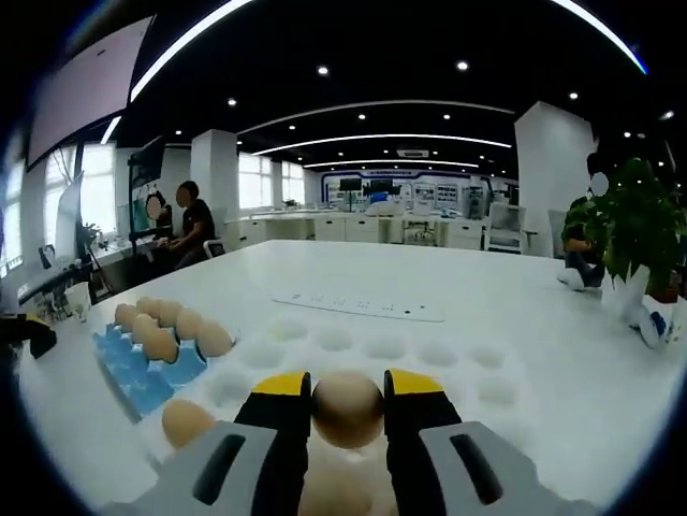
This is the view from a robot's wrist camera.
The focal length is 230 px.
The range offset of pixel (517, 277) beyond pixel (469, 387) is 33.2 centimeters.
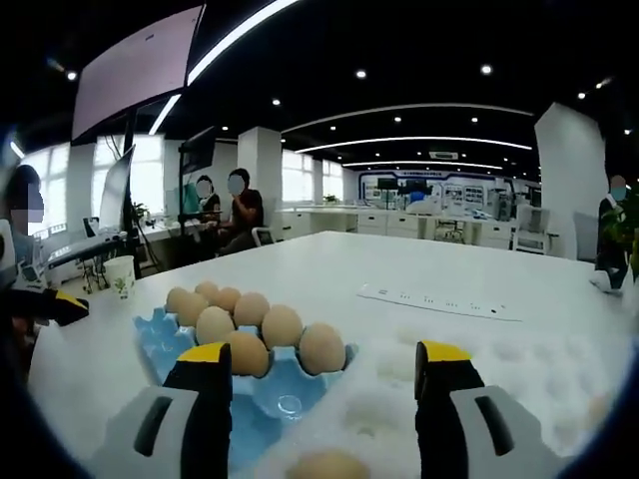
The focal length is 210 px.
The range offset of pixel (353, 194) beyond pixel (199, 337) is 611.6 centimeters.
